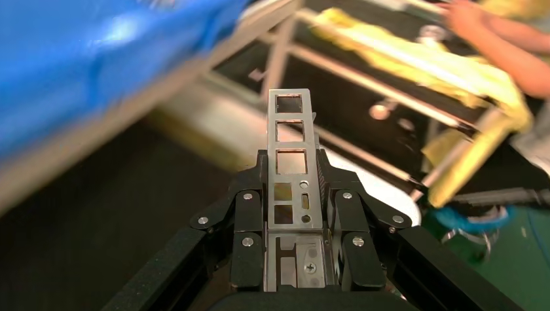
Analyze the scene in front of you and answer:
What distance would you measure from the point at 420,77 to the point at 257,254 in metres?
0.815

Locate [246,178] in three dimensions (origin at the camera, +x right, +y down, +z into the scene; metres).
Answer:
(-0.014, 0.011, 0.136)

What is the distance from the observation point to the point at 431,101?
0.767m

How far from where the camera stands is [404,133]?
114.3 cm

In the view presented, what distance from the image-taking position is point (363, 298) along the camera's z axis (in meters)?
0.071

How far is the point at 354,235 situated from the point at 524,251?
1615mm

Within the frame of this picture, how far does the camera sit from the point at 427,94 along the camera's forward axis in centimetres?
77.7

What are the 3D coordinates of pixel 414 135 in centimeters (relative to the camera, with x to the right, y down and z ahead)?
(56.4, -8.2, 115.2)

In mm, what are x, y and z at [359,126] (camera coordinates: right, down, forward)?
(321, -110, 1090)

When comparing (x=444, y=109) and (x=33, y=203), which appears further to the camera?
(x=444, y=109)

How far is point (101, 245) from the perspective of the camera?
0.349 meters

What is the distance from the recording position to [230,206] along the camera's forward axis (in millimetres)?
117

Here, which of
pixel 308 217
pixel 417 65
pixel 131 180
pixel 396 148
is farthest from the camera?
pixel 396 148

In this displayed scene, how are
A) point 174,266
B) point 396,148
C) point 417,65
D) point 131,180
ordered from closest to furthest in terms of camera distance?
point 174,266
point 131,180
point 417,65
point 396,148

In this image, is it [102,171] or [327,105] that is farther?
[327,105]

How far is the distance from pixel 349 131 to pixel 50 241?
3.020 ft

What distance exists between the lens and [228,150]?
1.682 ft

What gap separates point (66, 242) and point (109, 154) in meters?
0.143

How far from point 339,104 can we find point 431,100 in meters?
0.410

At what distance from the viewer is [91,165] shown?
0.411 metres

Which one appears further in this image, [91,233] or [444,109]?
[444,109]

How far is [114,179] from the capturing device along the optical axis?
0.408m

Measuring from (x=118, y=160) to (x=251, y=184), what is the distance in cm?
37.5
